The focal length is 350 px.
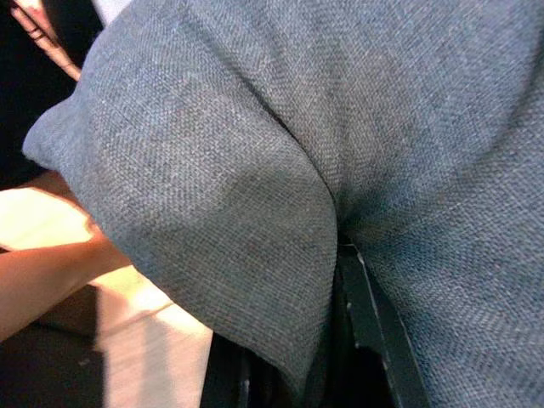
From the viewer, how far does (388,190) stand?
81 mm

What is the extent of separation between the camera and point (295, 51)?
7.3 cm

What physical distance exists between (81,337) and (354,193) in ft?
2.937

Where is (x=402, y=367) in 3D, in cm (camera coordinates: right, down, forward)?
(2.2, 2.9, 6.0)

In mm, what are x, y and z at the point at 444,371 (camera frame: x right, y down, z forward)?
(35, 35, 72)

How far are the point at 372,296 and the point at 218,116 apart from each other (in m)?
0.048

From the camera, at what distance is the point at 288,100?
0.237 feet

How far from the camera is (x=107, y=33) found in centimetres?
8.1

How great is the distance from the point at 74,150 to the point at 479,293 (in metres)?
0.089

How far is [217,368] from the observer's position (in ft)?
0.185

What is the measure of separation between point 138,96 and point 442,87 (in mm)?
60

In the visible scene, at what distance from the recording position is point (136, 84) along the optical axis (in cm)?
6.9

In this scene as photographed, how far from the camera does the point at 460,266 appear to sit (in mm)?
76

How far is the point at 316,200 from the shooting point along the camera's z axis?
0.235 ft

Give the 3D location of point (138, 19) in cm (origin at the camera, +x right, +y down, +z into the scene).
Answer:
(-3.1, -4.2, 7.8)

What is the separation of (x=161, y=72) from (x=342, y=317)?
0.061m

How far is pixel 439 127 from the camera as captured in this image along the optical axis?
2.80 inches

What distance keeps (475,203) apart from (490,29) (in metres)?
0.034
